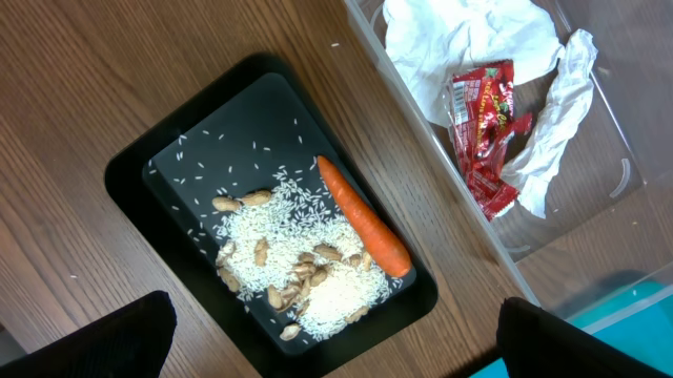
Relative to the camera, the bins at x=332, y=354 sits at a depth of 347 mm.
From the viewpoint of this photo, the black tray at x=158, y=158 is 321 mm away.
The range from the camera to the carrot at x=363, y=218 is 314 mm.
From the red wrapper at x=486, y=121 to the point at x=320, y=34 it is 163 mm.
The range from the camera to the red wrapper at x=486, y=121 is 292 mm.
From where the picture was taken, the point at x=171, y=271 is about 314 mm away.
